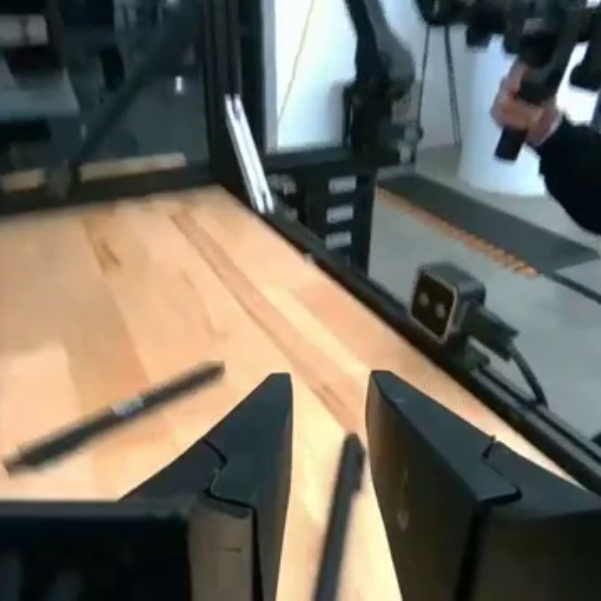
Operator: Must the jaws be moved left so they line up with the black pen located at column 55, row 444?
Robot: yes
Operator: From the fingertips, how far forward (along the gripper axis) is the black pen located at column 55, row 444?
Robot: 165 mm
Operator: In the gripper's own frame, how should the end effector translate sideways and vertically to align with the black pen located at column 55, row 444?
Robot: left: 140 mm, down: 125 mm
